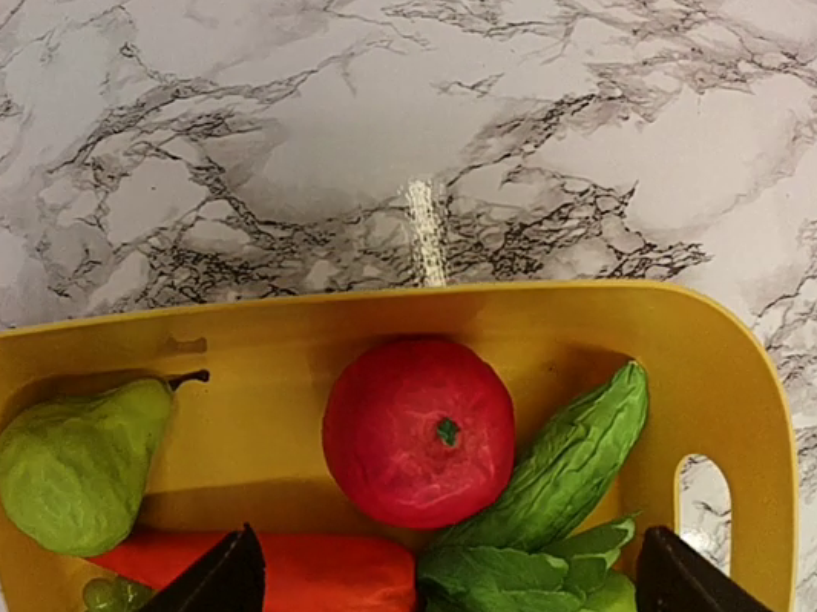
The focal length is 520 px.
From the gripper's fingertips, which is farther away: the yellow basket seen at [241, 459] or the red round fruit seen at [419, 434]?
Answer: the yellow basket
I'm trying to figure out which is farther from the gripper's fingertips, the carrot or the colourful plastic toy food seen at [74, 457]. Which is it?
Answer: the colourful plastic toy food
